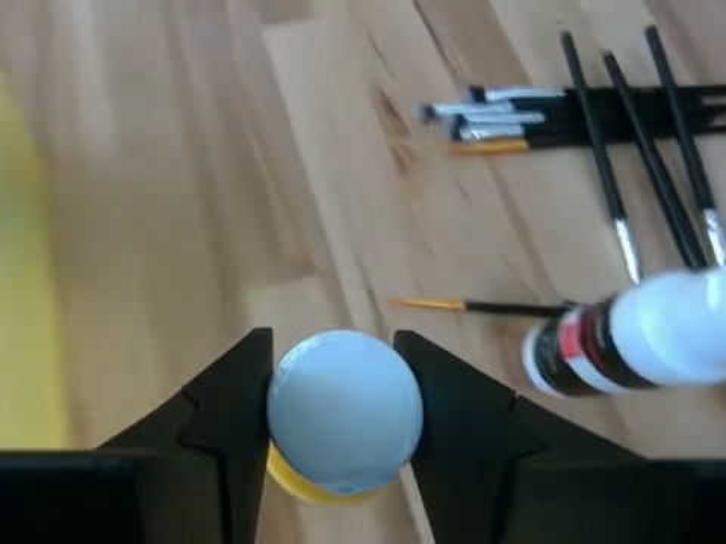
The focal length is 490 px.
<question>Suppose a depth-based mist overlay is applied to the picture. Which of the bottle at (x=681, y=331) or the white cap at (x=345, y=395) would be hidden more by the mist?</question>
<answer>the bottle</answer>
<question>If depth keying removed only the more distant of the white cap at (x=345, y=395) and the bottle at (x=681, y=331), would the bottle at (x=681, y=331) disappear from the picture?</question>
<answer>yes</answer>
<question>Are both of these false from the camera's view: 'the bottle at (x=681, y=331) is left of the gripper' and 'the gripper is right of the bottle at (x=681, y=331)'?</question>
<answer>yes</answer>
<question>Which side of the white cap at (x=345, y=395) is the bottle at (x=681, y=331) on, right or left?</question>
<answer>right</answer>
